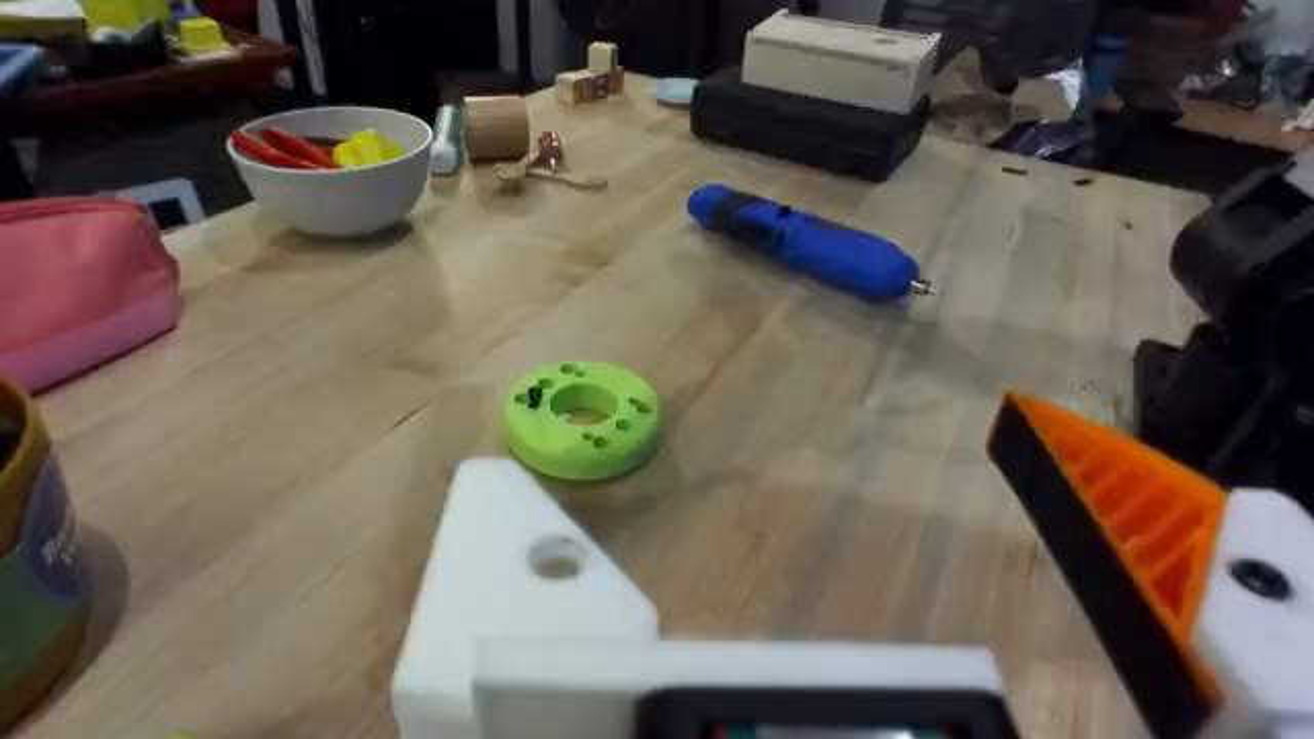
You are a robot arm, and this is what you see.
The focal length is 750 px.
Determine the physical width of the blue screwdriver. No need to be exact.
Answer:
Around 4 cm across.
Who's closer to the camera, the black box or the bare white empty holder?
Answer:
Looks like the bare white empty holder.
Need to know how long the blue screwdriver is before moving on. No need to be exact.
Answer:
Estimated 21 cm.
Give the 3D distance separating the green round disc @ (582, 417) and the black box @ (809, 124). No need to be exact.
Answer:
Around 48 cm, point to point.
how far away is the blue screwdriver from the camera in this shot
No need to be exact.
Answer:
Its depth is about 58 cm.
